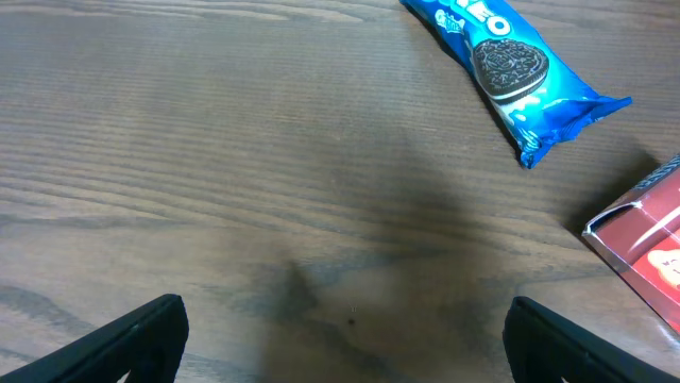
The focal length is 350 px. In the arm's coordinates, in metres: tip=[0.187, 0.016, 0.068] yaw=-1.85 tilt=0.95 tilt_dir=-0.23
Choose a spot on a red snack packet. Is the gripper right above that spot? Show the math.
Red snack packet: pixel (649, 245)
Spot straight below the gripper: (350, 340)
Offset right in the picture ≈ 0.126 m
Offset up in the picture ≈ 0.034 m
Picture right, in the arm's axes = (cos(yaw), sin(yaw)) = (cos(-1.85), sin(-1.85)) = (-0.276, -0.961)
Picture up, in the arm's axes = (-sin(yaw), cos(yaw)) = (0.961, -0.276)
Move = offset right × picture right + offset up × picture up = 0.126 × (-0.276, -0.961) + 0.034 × (0.961, -0.276) = (-0.002, -0.130) m
Target = tip + move = (0.187, 0.016) + (-0.002, -0.130) = (0.185, -0.114) m
Distance to move = √((-0.002)² + (-0.130)²) = 0.130 m
Lined up (within 0.02 m)? 0.130 ≥ 0.02, so no
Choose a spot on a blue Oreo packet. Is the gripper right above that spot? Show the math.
Blue Oreo packet: pixel (508, 69)
Spot straight below the gripper: (350, 340)
Offset right in the picture ≈ 0.089 m
Offset up in the picture ≈ 0.136 m
Picture right, in the arm's axes = (cos(yaw), sin(yaw)) = (cos(-1.85), sin(-1.85)) = (-0.276, -0.961)
Picture up, in the arm's axes = (-sin(yaw), cos(yaw)) = (0.961, -0.276)
Move = offset right × picture right + offset up × picture up = 0.089 × (-0.276, -0.961) + 0.136 × (0.961, -0.276) = (0.106, -0.123) m
Target = tip + move = (0.187, 0.016) + (0.106, -0.123) = (0.293, -0.107) m
Distance to move = √(0.106² + (-0.123)²) = 0.162 m
Lined up (within 0.02 m)? 0.162 ≥ 0.02, so no
